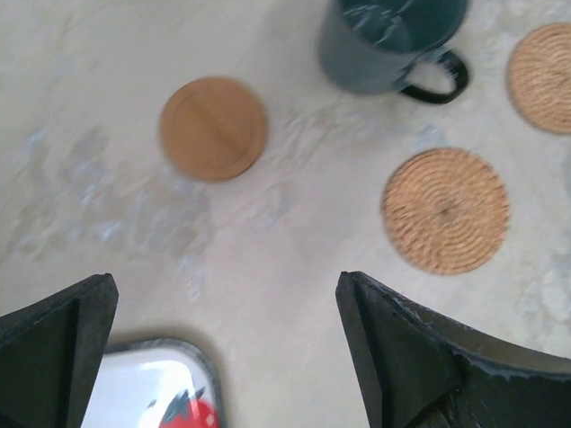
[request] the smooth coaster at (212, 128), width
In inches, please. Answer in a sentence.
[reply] From the image, the width of the smooth coaster at (212, 128) is estimated at 3.6 inches.
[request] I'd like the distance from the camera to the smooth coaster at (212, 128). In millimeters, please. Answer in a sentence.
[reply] Seen from the camera, the smooth coaster at (212, 128) lies at a depth of 327 millimeters.
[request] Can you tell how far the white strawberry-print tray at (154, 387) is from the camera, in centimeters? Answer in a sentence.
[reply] The distance from the camera to the white strawberry-print tray at (154, 387) is 31.4 centimeters.
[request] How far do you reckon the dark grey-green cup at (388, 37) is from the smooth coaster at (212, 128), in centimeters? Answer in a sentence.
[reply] The direct distance between the dark grey-green cup at (388, 37) and the smooth coaster at (212, 128) works out to 17.2 centimeters.
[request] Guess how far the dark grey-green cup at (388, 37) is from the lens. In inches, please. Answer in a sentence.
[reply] Looking through the camera, the dark grey-green cup at (388, 37) is about 13.1 inches away.
